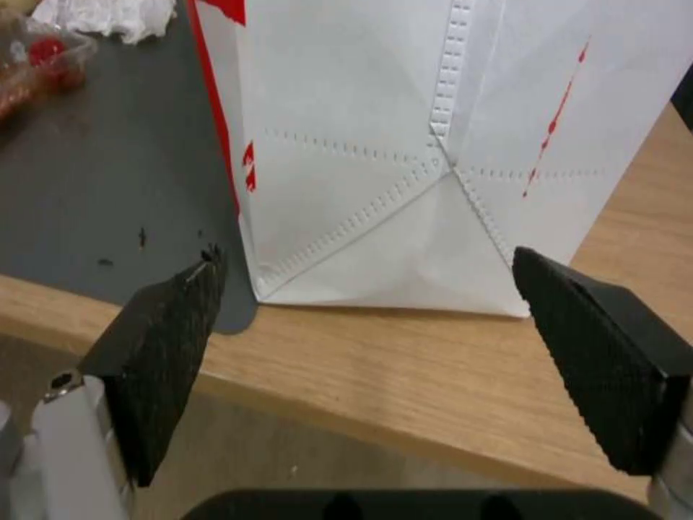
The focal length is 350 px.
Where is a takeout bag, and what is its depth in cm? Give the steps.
Location: (405, 145)
Edge pixels: (232, 158), (632, 158)
Size in the image = 632 − 232 = 400 px
Real size ≈ 21.2 cm
Depth = focal length × real size ÷ size in the image = 350 × 21.2 ÷ 400 = 18.6 cm
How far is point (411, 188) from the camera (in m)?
0.18
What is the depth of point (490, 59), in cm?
15.0
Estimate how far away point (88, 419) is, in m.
0.07
